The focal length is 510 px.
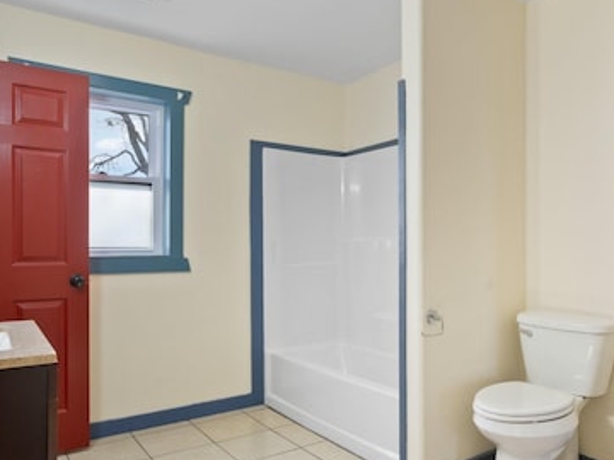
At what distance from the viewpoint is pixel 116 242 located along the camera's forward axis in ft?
10.3

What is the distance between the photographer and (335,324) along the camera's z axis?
375cm

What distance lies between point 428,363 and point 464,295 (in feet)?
1.20

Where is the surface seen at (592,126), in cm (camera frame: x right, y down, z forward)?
(130, -47, 226)

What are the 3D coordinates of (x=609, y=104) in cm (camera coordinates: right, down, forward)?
(134, -55, 219)

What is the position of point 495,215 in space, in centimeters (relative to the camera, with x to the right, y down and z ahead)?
(91, -7, 240)

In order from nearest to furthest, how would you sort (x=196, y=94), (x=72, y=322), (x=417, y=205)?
(x=417, y=205), (x=72, y=322), (x=196, y=94)

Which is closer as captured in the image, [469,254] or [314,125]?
[469,254]

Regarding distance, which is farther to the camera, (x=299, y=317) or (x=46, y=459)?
(x=299, y=317)

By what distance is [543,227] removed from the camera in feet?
8.06

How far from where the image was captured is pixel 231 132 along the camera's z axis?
133 inches

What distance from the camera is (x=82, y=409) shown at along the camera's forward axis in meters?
2.69

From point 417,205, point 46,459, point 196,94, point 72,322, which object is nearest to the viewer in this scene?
point 46,459

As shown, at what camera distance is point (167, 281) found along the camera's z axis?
3.13 metres

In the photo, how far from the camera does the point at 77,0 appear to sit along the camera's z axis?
8.79 ft

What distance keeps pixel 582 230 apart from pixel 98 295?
2.56 metres

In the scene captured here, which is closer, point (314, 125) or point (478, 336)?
point (478, 336)

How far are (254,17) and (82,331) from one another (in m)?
1.89

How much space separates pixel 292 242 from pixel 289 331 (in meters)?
0.63

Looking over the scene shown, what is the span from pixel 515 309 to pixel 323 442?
127cm

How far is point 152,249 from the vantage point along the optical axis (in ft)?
10.6

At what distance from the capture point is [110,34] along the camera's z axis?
3.02 metres

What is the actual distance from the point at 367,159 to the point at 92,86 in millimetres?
1771
